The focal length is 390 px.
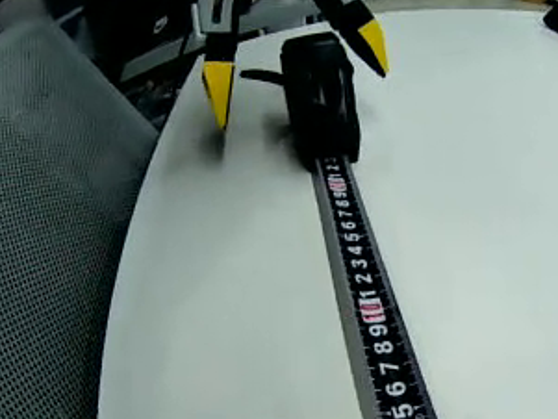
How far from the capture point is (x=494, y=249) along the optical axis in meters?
0.190

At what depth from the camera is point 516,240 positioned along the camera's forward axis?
0.192 meters

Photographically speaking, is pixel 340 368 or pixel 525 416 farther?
pixel 340 368

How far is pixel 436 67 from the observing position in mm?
389

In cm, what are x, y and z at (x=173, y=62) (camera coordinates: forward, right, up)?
(111.2, -33.8, 45.0)

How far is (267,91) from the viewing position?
1.361ft

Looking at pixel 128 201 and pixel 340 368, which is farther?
pixel 128 201

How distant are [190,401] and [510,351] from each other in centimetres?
15.5

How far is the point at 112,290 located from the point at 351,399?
0.206 meters

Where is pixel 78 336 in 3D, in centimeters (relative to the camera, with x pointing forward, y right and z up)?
(23.1, -13.9, -7.3)

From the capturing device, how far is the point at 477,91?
1.089 feet

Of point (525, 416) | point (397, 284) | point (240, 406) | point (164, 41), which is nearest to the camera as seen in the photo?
point (525, 416)

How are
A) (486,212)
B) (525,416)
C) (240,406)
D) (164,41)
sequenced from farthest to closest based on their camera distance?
1. (164,41)
2. (486,212)
3. (240,406)
4. (525,416)

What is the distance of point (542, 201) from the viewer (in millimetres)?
209

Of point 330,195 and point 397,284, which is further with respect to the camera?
point 330,195

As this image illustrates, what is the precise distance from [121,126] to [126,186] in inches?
2.69

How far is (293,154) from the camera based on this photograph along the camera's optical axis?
30.3 cm

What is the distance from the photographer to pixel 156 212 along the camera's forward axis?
0.297m

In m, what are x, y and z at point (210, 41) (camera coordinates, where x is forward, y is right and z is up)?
(0.268, -0.056, 0.123)

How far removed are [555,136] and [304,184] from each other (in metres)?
0.205

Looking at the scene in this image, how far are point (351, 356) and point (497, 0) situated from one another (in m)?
4.392

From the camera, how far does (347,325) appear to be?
179 millimetres

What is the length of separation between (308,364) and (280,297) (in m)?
0.043
